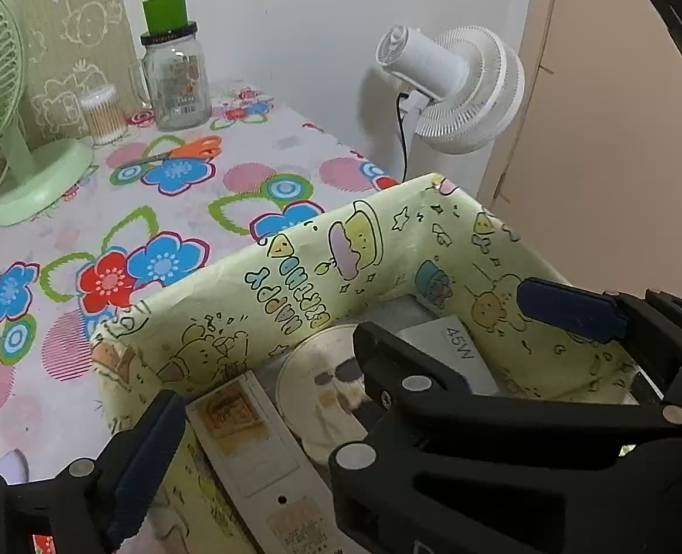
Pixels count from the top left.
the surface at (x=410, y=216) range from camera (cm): 19.7
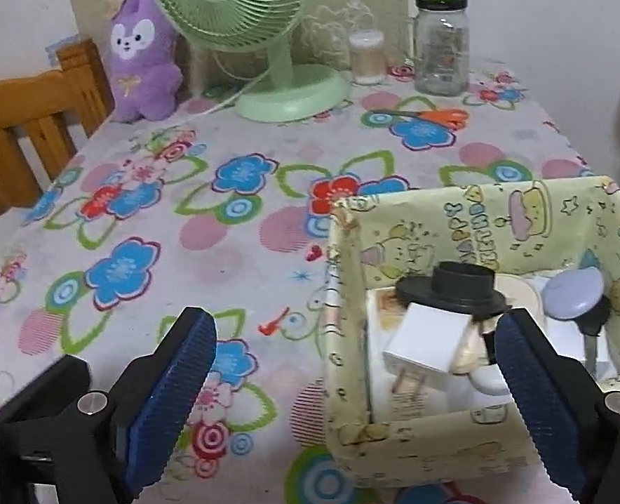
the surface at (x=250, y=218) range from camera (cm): 42.4
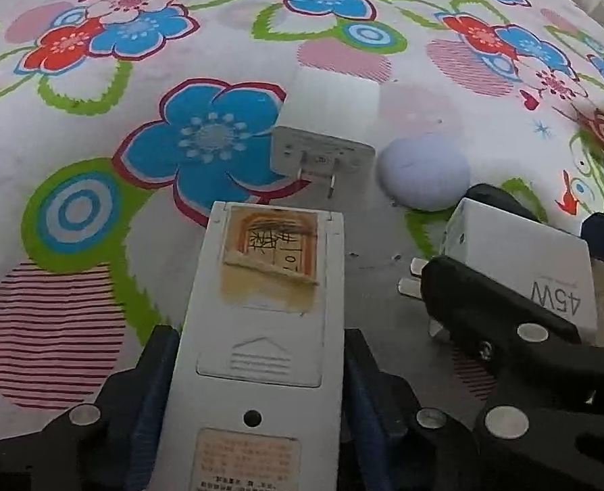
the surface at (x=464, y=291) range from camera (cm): 10.3
